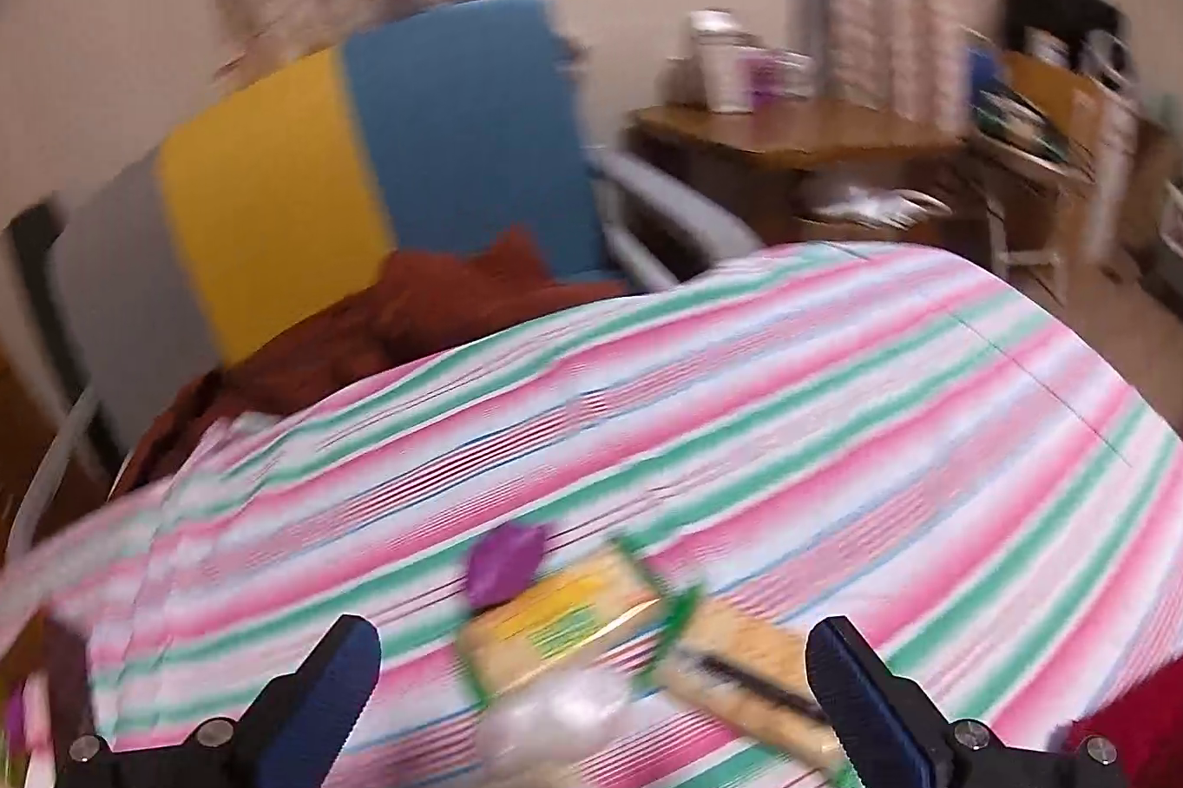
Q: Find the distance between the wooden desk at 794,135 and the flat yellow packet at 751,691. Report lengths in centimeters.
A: 90.1 cm
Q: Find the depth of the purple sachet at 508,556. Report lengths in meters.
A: 0.251 m
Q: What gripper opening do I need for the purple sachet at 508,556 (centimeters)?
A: 3.6 cm
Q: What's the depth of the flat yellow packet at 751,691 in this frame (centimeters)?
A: 20.6 cm
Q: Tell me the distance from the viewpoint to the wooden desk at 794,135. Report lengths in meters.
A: 0.746 m
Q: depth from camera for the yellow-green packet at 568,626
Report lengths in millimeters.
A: 243 mm
